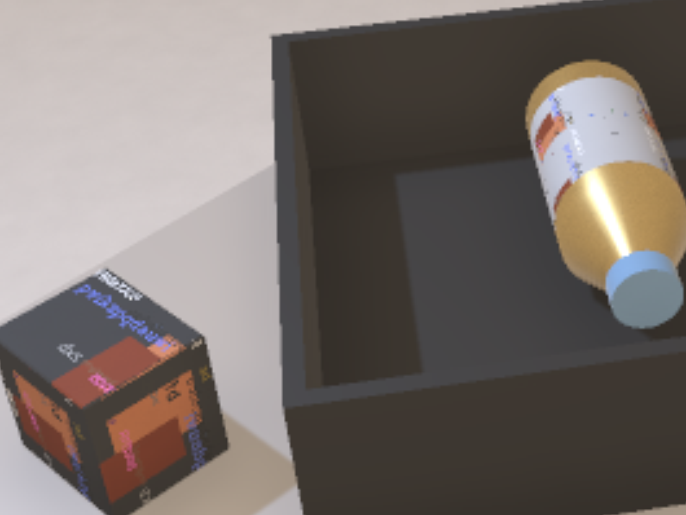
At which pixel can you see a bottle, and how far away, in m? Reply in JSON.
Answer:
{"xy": [609, 190], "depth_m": 0.653}

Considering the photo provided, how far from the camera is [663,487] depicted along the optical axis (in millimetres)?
581

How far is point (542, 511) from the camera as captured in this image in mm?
584

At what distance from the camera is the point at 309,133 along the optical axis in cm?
77.9

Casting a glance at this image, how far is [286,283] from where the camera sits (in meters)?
0.602

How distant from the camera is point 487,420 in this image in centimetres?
55.6

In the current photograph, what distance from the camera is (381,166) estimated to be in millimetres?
787

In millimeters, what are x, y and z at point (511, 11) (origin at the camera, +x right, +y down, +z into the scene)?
(79, -116, 750)

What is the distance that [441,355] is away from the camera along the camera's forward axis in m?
0.668

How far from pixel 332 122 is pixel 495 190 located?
0.086 meters

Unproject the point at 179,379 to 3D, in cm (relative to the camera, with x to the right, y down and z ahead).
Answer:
(-5.9, 4.5, 61.0)

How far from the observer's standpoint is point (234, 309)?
28.18 inches

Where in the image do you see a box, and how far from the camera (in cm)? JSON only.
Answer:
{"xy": [112, 392], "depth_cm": 59.1}
